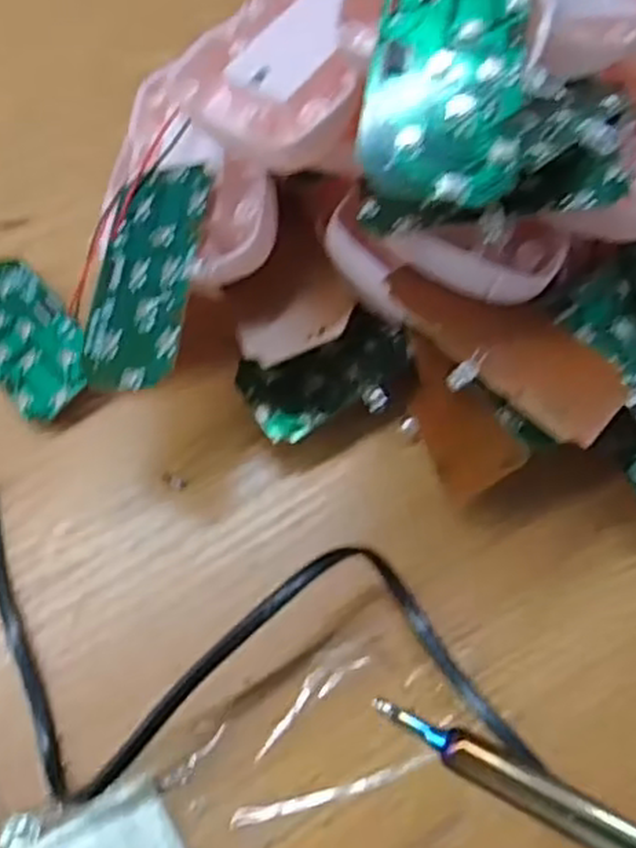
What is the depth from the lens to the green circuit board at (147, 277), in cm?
25.3
